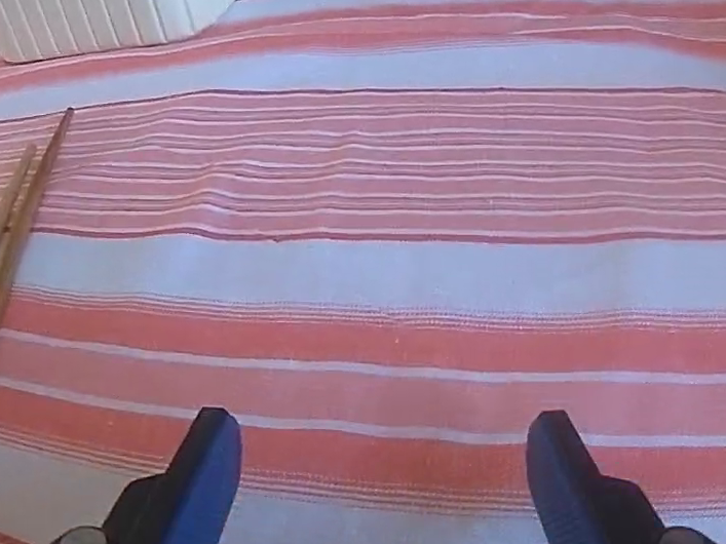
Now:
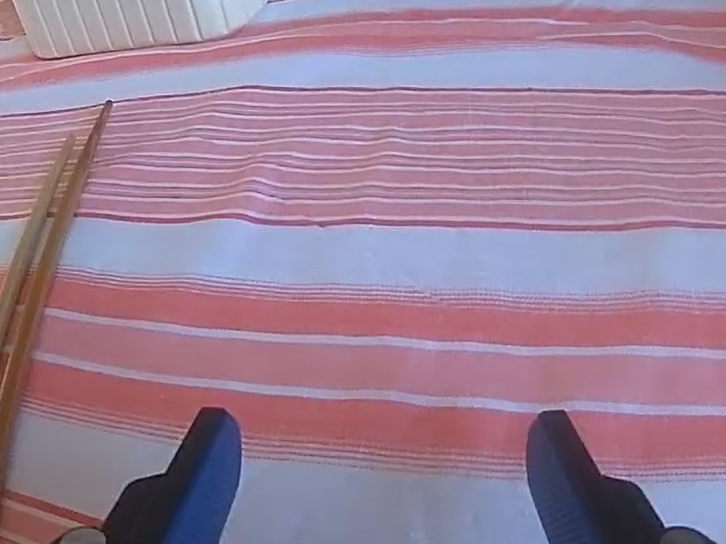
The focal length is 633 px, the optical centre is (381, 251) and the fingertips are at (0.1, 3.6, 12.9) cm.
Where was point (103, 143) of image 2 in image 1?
[62, 152]
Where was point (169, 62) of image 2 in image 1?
[133, 65]
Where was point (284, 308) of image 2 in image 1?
[237, 329]
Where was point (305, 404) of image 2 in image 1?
[255, 433]
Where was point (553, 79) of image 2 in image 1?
[528, 78]
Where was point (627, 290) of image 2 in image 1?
[598, 308]
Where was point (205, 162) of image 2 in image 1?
[162, 172]
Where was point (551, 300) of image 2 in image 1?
[516, 319]
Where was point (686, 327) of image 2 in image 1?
[662, 348]
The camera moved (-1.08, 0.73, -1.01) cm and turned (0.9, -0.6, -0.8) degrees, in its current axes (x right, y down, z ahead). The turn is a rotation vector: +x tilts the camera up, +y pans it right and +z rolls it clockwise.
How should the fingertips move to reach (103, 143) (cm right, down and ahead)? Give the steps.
Match in image 1: (62, 152)
Lens distortion: too large to triangulate
Depth ≈ 25.5 cm
Right of the camera ≈ -12.2 cm
Down from the camera ≈ -4.8 cm
Offset = (right, down, depth) - fingertips = (-12.2, -4.8, 25.5) - (0.1, 3.6, 12.9) = (-12.3, -8.4, 12.6) cm
Is that point where the fingertips would close? no
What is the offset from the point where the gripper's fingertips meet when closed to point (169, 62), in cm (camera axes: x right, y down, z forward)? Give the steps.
Match in image 1: (133, 65)
Lens distortion: too large to triangulate
Depth ≈ 29.9 cm
Right of the camera ≈ -10.7 cm
Down from the camera ≈ -9.7 cm
Offset = (right, down, depth) - fingertips = (-10.7, -9.7, 29.9) - (0.1, 3.6, 12.9) = (-10.8, -13.3, 17.0) cm
Is that point where the fingertips would close? no
